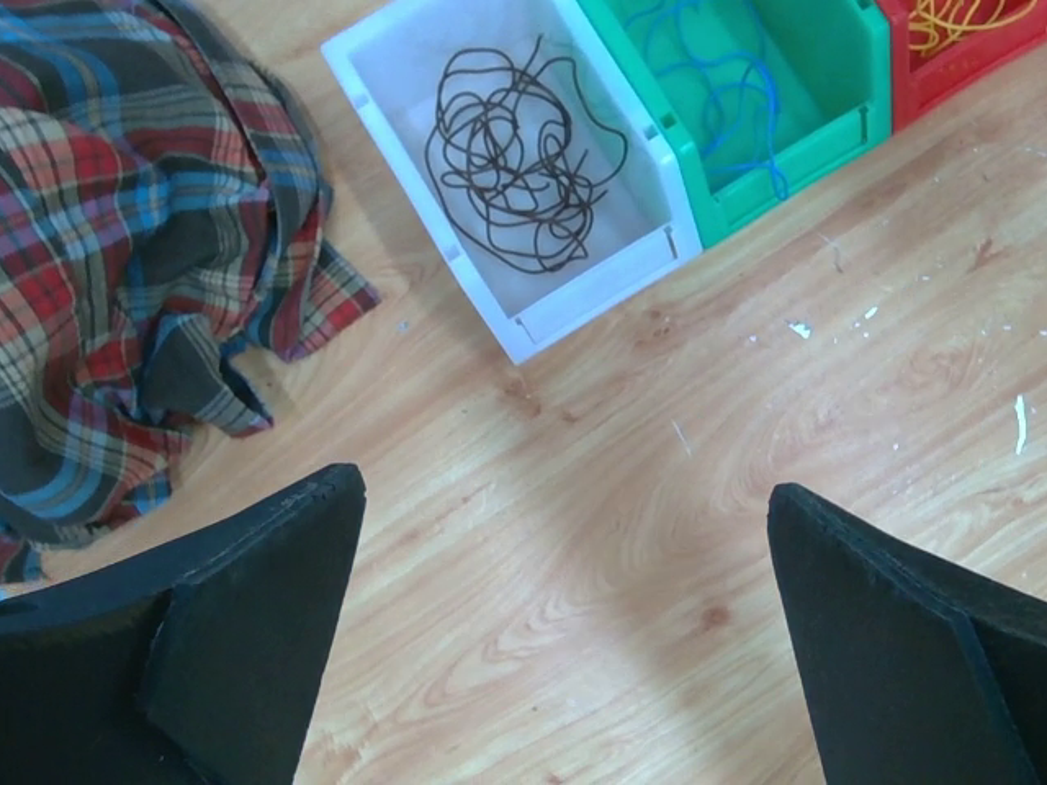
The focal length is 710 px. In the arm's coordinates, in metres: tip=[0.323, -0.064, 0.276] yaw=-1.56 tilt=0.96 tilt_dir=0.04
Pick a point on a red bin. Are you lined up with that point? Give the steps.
Red bin: at (926, 77)
Where the gripper would land if lowered straight down: (587, 472)
Error right in the picture ≈ 0.177 m
Error up in the picture ≈ 0.211 m
Picture right, in the arm's axes = (cos(yaw), sin(yaw)) = (cos(-1.56), sin(-1.56)) = (0.011, -1.000)
Picture up, in the arm's axes = (-sin(yaw), cos(yaw)) = (1.000, 0.011)
Move = error right * picture right + error up * picture up = 0.177 * (0.011, -1.000) + 0.211 * (1.000, 0.011) = (0.213, -0.175) m
Target = tip + move = (0.323, -0.064) + (0.213, -0.175) = (0.536, -0.239) m
Distance to move = sqrt(0.213^2 + (-0.175)^2) = 0.276 m
Lined up (within 0.02 m)? 0.276 >= 0.02, so no
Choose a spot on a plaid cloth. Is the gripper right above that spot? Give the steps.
Plaid cloth: at (97, 195)
Where the gripper would land if lowered straight down: (587, 472)
Error right in the picture ≈ -0.219 m
Error up in the picture ≈ 0.120 m
Picture right, in the arm's axes = (cos(yaw), sin(yaw)) = (cos(-1.56), sin(-1.56)) = (0.011, -1.000)
Picture up, in the arm's axes = (-sin(yaw), cos(yaw)) = (1.000, 0.011)
Move = error right * picture right + error up * picture up = -0.219 * (0.011, -1.000) + 0.120 * (1.000, 0.011) = (0.118, 0.220) m
Target = tip + move = (0.323, -0.064) + (0.118, 0.220) = (0.441, 0.156) m
Distance to move = sqrt(0.118^2 + 0.220^2) = 0.250 m
Lined up (within 0.02 m)? 0.250 >= 0.02, so no
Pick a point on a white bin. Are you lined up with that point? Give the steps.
White bin: at (391, 53)
Where the gripper would land if lowered straight down: (587, 472)
Error right in the picture ≈ -0.103 m
Error up in the picture ≈ 0.214 m
Picture right, in the arm's axes = (cos(yaw), sin(yaw)) = (cos(-1.56), sin(-1.56)) = (0.011, -1.000)
Picture up, in the arm's axes = (-sin(yaw), cos(yaw)) = (1.000, 0.011)
Move = error right * picture right + error up * picture up = -0.103 * (0.011, -1.000) + 0.214 * (1.000, 0.011) = (0.213, 0.105) m
Target = tip + move = (0.323, -0.064) + (0.213, 0.105) = (0.536, 0.041) m
Distance to move = sqrt(0.213^2 + 0.105^2) = 0.237 m
Lined up (within 0.02 m)? 0.237 >= 0.02, so no
